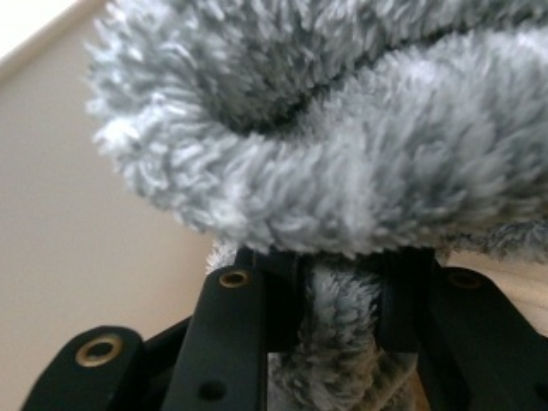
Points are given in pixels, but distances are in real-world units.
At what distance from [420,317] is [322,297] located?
0.064 feet

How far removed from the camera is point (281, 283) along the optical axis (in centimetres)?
7.8

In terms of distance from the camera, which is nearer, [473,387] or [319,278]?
[473,387]

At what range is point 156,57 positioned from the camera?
0.061m

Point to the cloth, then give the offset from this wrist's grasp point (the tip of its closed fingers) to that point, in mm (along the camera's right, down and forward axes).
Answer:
(408, 129), offset (5, -17, -59)

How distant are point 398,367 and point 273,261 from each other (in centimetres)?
4.1

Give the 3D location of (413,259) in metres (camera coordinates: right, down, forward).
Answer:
(0.028, 0.011, 0.074)

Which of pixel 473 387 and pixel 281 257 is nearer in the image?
pixel 473 387

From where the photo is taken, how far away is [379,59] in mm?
61

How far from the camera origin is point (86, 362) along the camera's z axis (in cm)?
5.7

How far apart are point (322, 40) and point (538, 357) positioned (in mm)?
58

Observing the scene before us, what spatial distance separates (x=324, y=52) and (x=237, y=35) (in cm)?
1.5

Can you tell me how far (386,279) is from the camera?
0.075 metres

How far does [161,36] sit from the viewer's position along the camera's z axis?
0.201ft

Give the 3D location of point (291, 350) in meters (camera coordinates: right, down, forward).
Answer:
(0.004, 0.032, 0.082)

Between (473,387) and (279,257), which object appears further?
(279,257)

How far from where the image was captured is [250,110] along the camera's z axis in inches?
2.64

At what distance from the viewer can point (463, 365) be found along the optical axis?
0.172 feet
